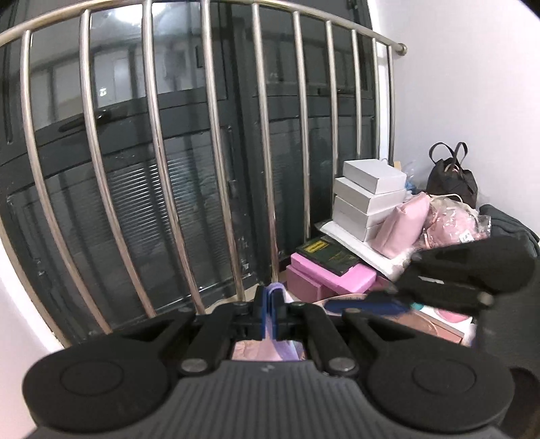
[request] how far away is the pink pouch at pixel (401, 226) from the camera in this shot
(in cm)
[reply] Estimated at 61.2 centimetres.
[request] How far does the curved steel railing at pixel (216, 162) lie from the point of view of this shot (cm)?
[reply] Its depth is about 55.0 centimetres.
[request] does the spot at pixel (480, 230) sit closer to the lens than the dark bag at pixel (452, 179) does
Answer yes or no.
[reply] yes
